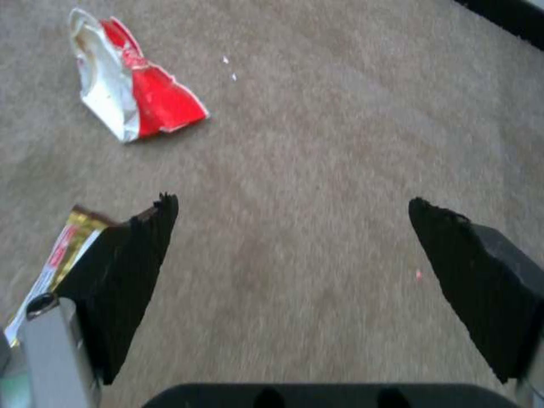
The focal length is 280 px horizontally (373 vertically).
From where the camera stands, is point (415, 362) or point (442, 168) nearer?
point (415, 362)

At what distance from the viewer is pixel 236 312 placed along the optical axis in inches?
9.90

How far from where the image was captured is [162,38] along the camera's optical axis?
0.381 metres

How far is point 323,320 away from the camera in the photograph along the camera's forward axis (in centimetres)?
26.4

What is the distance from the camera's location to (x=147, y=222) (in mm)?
97

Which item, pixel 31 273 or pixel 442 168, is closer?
pixel 31 273

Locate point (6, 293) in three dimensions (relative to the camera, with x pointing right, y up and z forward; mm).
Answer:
(-215, -54, 221)

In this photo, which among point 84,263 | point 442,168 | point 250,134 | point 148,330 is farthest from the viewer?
point 442,168

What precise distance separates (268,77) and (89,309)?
36.4cm

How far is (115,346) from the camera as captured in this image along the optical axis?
0.255ft

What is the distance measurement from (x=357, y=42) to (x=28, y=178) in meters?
0.479

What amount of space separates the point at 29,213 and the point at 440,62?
0.628m

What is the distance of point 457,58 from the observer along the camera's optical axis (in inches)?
20.70

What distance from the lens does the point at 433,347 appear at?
0.275 metres

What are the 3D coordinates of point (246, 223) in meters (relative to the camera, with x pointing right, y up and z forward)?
(-0.028, -0.015, 0.291)

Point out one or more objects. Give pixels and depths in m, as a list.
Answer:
- dark gold-edged snack wrapper (65, 249): 0.234 m
- red-and-white wrapper (134, 93): 0.269 m

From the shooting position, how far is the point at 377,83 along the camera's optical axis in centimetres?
44.0

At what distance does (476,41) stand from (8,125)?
2.555 feet
